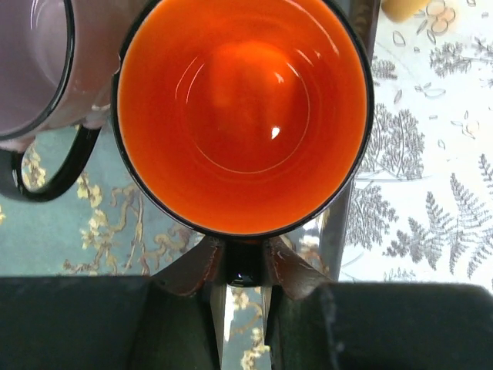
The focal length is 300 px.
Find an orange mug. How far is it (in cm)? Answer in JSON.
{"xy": [242, 116], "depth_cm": 14.7}
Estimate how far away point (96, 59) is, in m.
0.112
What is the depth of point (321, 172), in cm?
11.7
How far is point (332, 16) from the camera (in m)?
0.093
